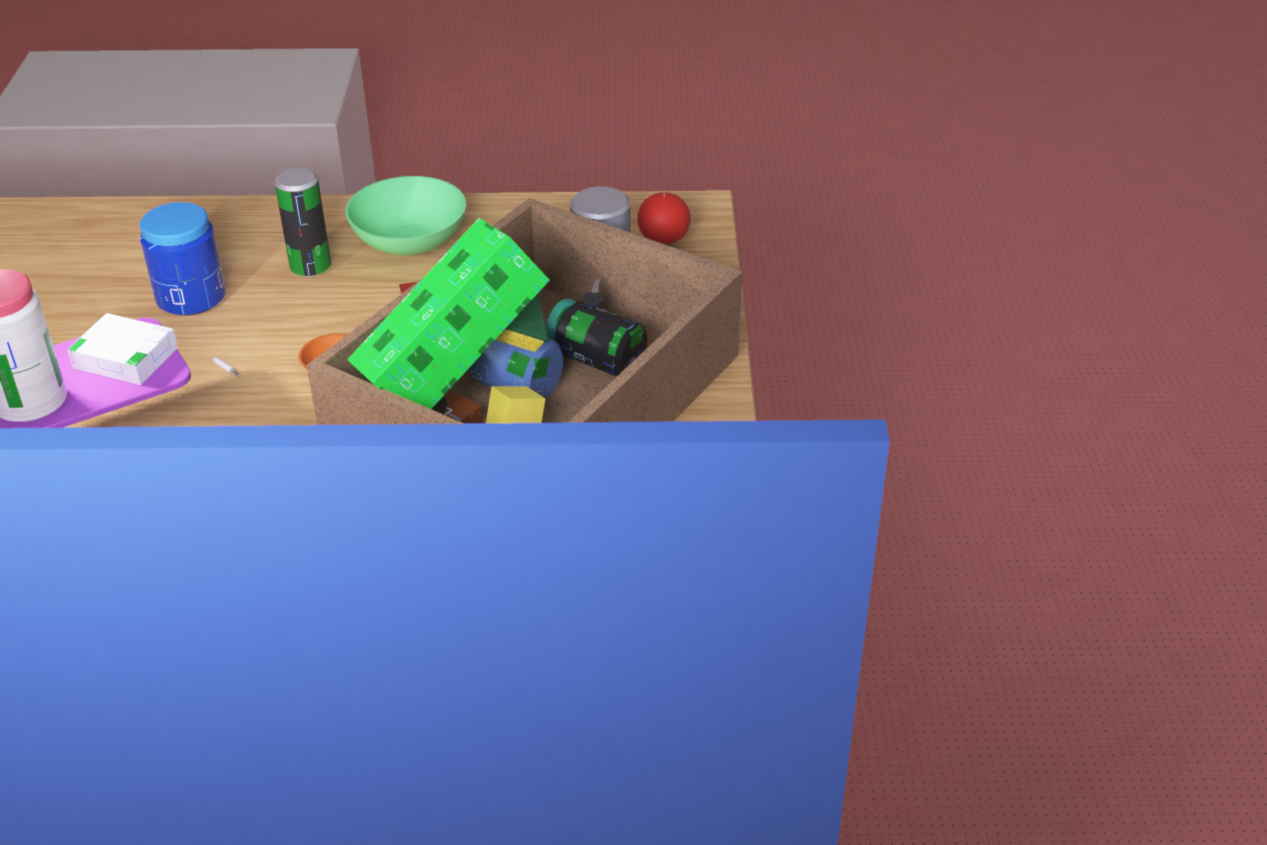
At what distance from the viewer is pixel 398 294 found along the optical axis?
194.3cm

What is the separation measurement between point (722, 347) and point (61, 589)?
95.1cm

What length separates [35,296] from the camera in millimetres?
1498

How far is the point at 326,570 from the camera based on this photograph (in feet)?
3.185

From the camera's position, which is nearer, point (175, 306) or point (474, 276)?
point (474, 276)

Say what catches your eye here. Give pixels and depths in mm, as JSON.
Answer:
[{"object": "bowl", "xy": [406, 214], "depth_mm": 2070}, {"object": "jar", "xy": [596, 335], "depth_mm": 1766}]

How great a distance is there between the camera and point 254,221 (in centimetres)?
207.9

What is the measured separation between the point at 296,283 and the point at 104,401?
0.435 m

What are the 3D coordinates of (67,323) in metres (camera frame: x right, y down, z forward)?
(-0.696, -0.122, 1.900)

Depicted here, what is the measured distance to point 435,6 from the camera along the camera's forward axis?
14.056 ft

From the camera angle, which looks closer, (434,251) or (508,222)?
(508,222)

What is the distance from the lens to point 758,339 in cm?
307.1

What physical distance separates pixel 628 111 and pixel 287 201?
6.612 feet

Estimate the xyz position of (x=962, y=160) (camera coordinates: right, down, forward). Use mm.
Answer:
(770, -612, 3610)

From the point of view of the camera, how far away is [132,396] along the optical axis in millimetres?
1577

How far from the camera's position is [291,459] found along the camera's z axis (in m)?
0.912

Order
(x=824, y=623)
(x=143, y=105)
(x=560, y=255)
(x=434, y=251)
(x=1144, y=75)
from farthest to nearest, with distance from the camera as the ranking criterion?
(x=1144, y=75) > (x=143, y=105) > (x=434, y=251) > (x=560, y=255) > (x=824, y=623)

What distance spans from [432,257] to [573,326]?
1.035 feet
